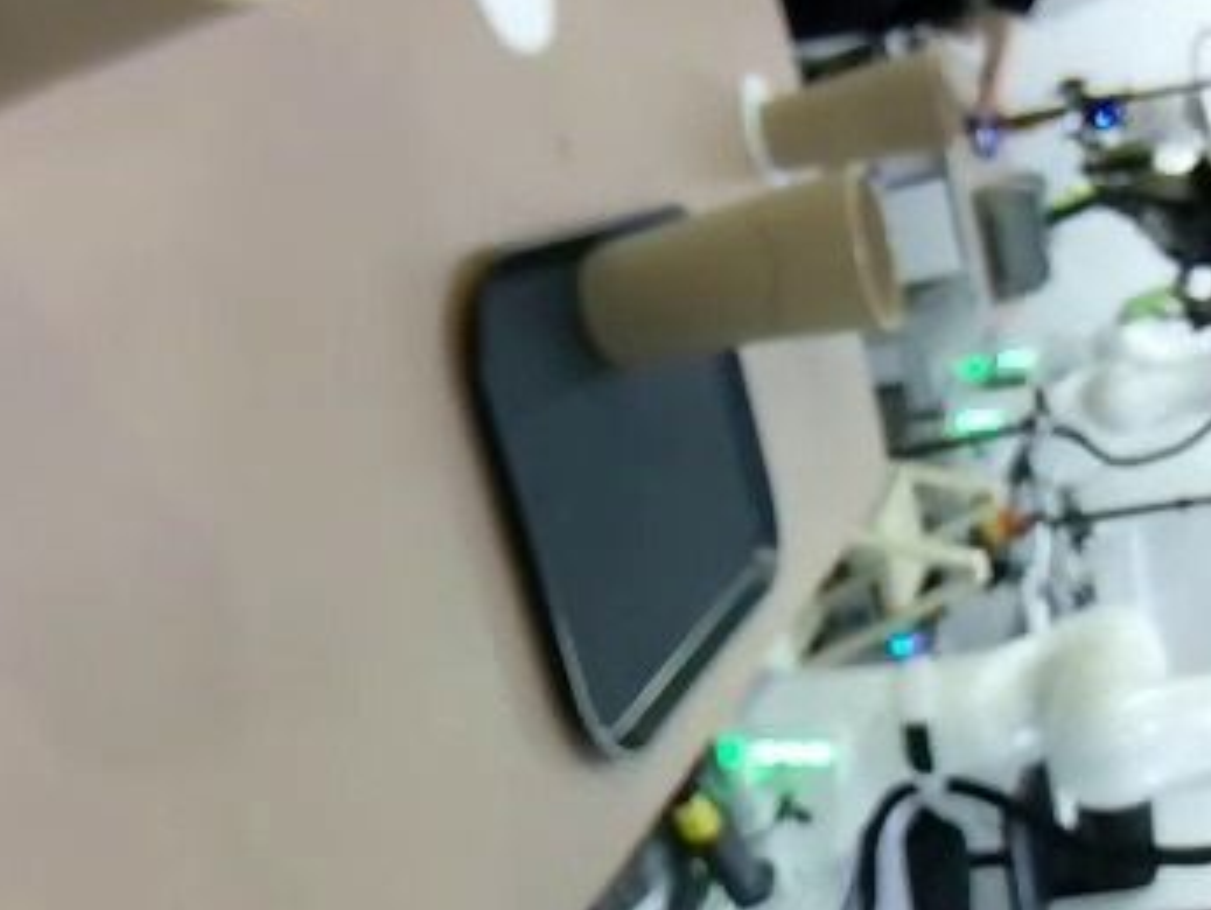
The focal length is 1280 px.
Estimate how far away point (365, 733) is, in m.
0.47
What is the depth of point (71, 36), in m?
0.21
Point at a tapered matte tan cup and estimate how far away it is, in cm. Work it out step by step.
Position in the image: (782, 264)
Endpoints: (729, 208), (746, 340)
Span in the image = √((746 - 729)² + (340 - 208)²) = 133 px
True span ≈ 6.8 cm
Depth = focal length × true span / span in the image = 1280 × 6.8 / 133 = 65.4 cm
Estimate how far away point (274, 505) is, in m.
0.44
